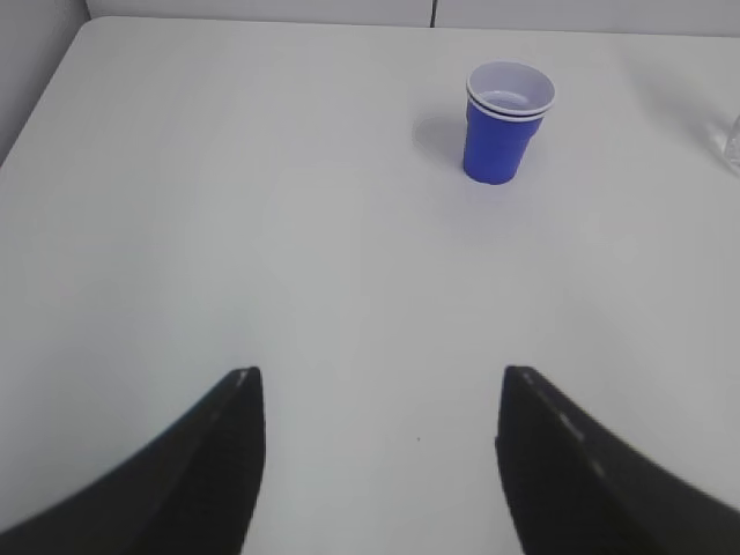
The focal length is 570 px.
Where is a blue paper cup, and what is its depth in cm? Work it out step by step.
Pixel: (507, 120)
Endpoints: (506, 181), (511, 61)
Size in the image = sqrt((511 - 506)^2 + (181 - 61)^2) = 120 px
Real size ≈ 10.1 cm
Depth = focal length * real size / size in the image = 570 * 10.1 / 120 = 48.0 cm
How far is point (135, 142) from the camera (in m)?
0.532
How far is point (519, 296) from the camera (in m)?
0.439
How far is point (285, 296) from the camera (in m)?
0.430
